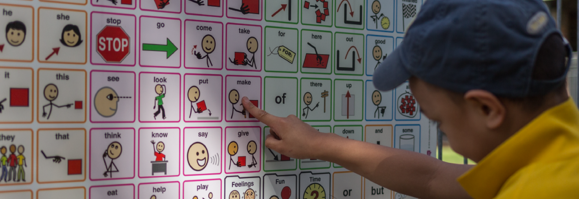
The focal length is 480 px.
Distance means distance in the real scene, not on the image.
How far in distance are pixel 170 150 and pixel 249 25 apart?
300 mm

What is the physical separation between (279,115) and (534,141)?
0.56m

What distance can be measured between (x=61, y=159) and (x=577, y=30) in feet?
4.43

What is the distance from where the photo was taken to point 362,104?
44.6 inches

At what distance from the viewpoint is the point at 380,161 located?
1.03m

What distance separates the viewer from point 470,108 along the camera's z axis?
2.14ft

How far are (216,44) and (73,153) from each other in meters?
0.33

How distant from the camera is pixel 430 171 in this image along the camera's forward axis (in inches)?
40.7

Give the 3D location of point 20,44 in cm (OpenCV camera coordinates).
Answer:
(-46, -9, 86)

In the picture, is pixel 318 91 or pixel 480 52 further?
pixel 318 91

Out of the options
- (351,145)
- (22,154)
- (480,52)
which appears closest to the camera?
(480,52)

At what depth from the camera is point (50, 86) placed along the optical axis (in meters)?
0.88

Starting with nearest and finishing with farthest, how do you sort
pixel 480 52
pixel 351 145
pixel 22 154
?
1. pixel 480 52
2. pixel 22 154
3. pixel 351 145

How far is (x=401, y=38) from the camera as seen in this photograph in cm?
118

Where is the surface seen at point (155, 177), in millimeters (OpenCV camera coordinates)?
(-261, 151, 958)

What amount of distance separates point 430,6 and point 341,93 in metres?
0.47

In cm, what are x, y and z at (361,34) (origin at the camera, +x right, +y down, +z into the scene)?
(17, -15, 113)

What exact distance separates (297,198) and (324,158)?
0.45 feet

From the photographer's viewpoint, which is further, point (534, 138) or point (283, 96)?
point (283, 96)

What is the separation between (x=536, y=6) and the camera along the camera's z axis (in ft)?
2.11

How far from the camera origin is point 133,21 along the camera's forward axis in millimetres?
928

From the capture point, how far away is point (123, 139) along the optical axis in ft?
3.04

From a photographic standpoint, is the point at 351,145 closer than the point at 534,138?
No
